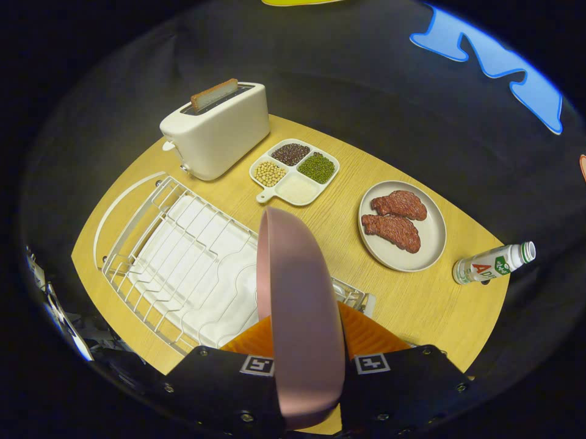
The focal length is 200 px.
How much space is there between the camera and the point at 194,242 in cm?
33.0

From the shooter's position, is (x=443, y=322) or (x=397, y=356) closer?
(x=397, y=356)

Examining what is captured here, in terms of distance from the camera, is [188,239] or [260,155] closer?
[188,239]

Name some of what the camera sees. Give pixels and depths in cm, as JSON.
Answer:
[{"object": "white dish rack", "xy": [182, 262], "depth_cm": 31.2}, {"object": "wooden table", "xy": [409, 305], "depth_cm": 28.1}, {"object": "toaster", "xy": [217, 131], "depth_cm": 31.5}]

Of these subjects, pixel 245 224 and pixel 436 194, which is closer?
pixel 245 224

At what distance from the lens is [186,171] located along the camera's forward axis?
381mm

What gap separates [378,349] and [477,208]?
21.77 inches

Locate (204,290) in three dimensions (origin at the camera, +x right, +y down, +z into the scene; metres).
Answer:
(-0.150, 0.132, 0.292)

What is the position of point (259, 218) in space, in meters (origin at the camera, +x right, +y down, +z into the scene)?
(-0.061, -0.002, 0.364)

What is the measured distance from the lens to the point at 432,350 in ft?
0.169

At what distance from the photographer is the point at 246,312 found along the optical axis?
10.91 inches

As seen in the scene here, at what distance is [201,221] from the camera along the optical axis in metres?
0.349

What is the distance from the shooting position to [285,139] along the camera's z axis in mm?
449

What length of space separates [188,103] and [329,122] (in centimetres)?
35.3

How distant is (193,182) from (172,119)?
0.174 metres

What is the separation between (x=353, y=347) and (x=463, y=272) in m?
0.362

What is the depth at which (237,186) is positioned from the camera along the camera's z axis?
0.399 meters

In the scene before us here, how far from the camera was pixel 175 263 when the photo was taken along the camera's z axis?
1.019 feet
